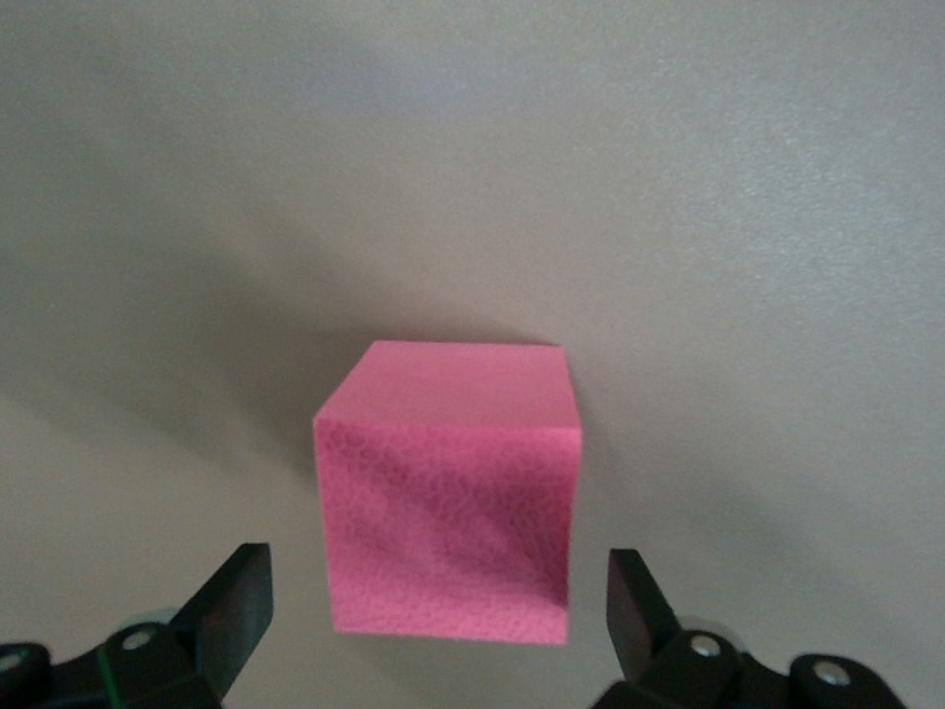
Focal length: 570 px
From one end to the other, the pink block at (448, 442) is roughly 3.1 in.
